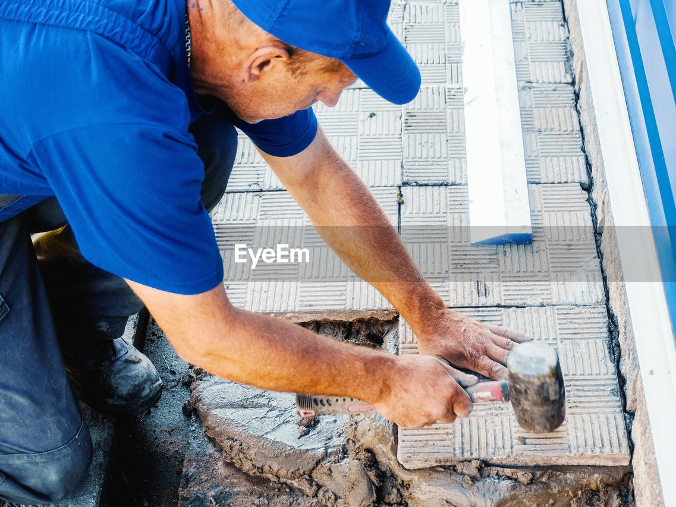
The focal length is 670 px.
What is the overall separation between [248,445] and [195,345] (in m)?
1.09

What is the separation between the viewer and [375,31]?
171 centimetres

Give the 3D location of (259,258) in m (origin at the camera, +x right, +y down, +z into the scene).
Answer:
(-0.41, 0.03, 3.44)

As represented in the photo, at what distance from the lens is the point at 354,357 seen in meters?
2.10

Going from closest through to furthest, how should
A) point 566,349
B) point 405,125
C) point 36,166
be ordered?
point 36,166 < point 566,349 < point 405,125

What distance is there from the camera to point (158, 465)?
3.03 meters

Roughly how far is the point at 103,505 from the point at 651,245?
2.49 m

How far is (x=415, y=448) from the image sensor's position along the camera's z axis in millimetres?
2687

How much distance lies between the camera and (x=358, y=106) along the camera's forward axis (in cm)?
408

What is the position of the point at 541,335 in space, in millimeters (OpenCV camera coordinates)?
(908, 366, 2993)

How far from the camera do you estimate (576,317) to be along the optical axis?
303cm

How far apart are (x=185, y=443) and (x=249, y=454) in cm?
35

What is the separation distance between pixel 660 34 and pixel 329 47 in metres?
1.78

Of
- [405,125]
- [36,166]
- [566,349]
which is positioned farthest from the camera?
[405,125]

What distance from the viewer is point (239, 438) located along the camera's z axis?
2.95 m

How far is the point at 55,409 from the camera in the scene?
2.53 meters

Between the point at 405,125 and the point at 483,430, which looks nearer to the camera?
the point at 483,430

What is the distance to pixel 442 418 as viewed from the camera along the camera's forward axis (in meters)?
2.20

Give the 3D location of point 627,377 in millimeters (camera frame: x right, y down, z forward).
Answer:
(1201, 516, 2785)

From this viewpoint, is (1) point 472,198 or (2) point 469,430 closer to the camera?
(2) point 469,430

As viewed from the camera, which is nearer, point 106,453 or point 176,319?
point 176,319

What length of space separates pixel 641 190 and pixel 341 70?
1.66 m

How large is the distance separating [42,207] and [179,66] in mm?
1009
